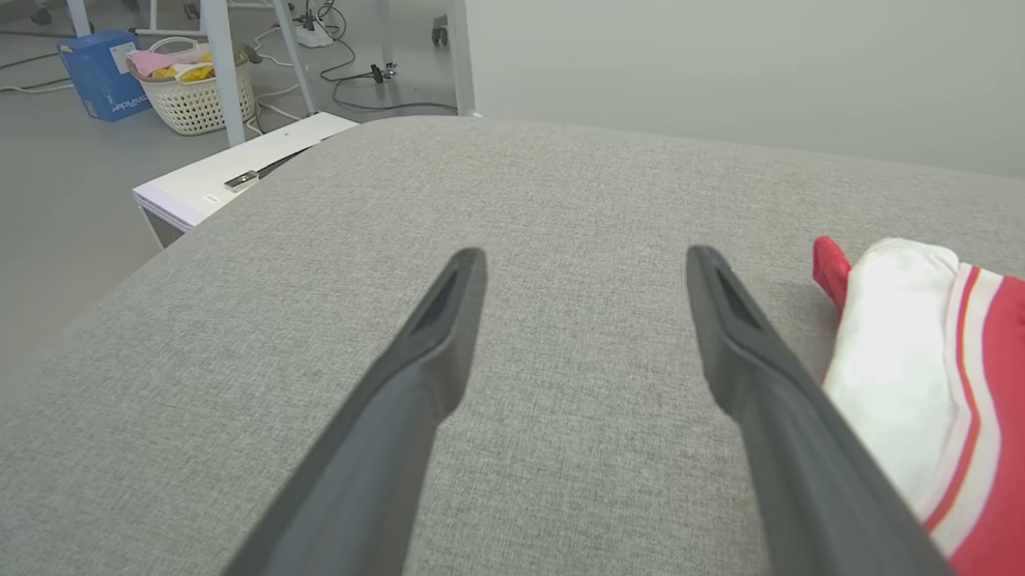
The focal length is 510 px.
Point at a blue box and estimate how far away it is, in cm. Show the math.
Pixel: (93, 53)
Edge pixels: (94, 34), (117, 120)
Span in pixels = √((117 - 94)² + (120 - 34)²) = 89 px
Physical span ≈ 21.2 cm
Depth = focal length · physical span / span in pixels = 510 · 21.2 / 89 = 121.5 cm
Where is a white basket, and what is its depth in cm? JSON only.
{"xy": [186, 103], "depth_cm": 116.3}
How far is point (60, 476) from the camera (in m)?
0.190
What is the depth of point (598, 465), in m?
0.194
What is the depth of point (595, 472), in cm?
19.1
